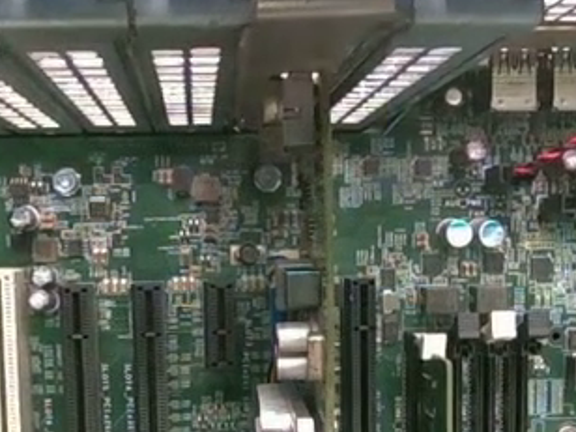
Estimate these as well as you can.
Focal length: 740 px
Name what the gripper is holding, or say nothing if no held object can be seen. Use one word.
Nothing
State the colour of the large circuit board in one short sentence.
The circuit board is green.
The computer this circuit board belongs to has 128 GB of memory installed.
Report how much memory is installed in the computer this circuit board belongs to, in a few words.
128 GB
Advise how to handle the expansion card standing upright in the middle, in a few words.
Hold by edges, avoid static
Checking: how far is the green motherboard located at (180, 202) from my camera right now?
0.218 m
